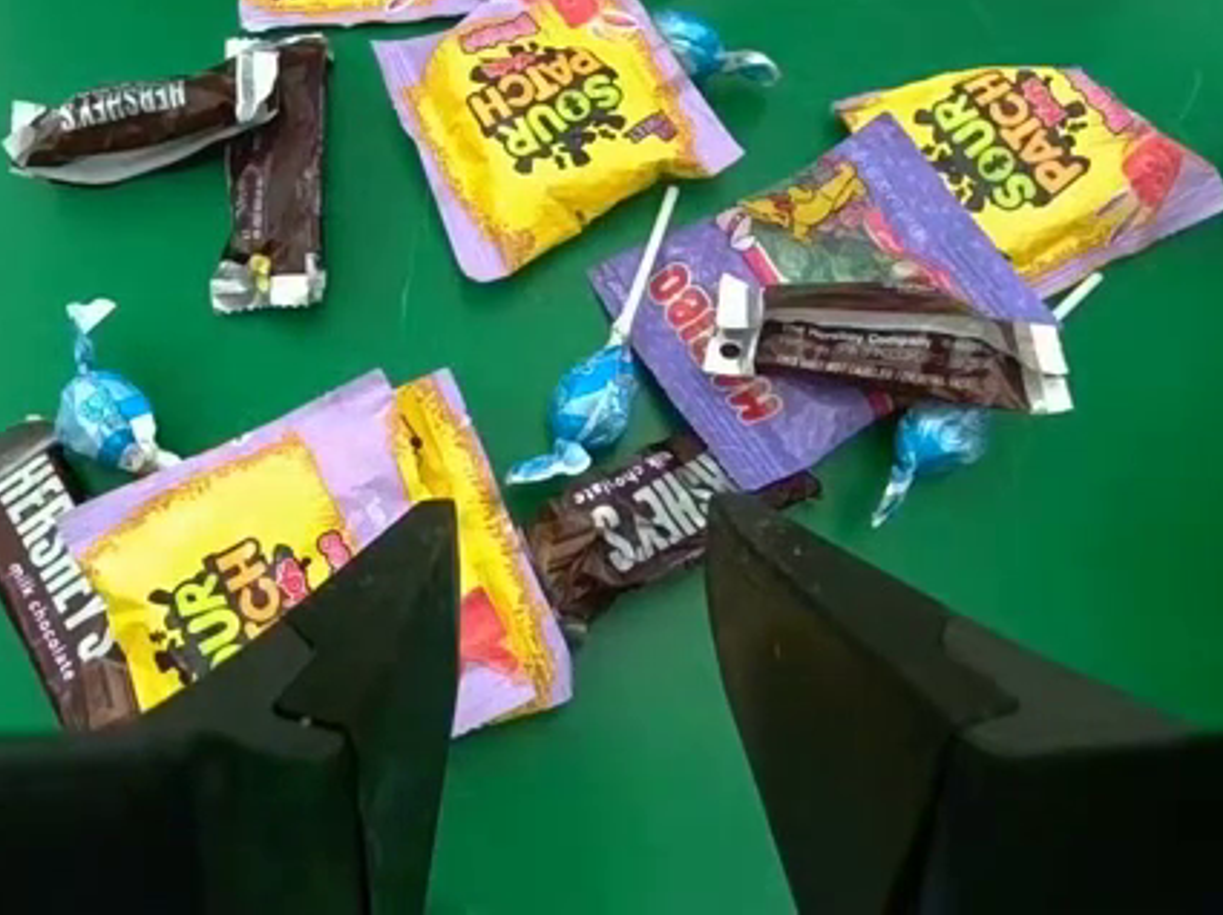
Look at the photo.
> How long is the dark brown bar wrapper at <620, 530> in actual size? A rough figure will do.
Roughly 48 millimeters.
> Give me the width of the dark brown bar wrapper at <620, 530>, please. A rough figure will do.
Roughly 26 millimeters.
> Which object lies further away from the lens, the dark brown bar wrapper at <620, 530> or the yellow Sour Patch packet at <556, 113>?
The yellow Sour Patch packet.
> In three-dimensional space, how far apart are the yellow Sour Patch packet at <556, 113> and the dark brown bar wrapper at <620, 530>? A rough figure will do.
Roughly 110 millimeters.
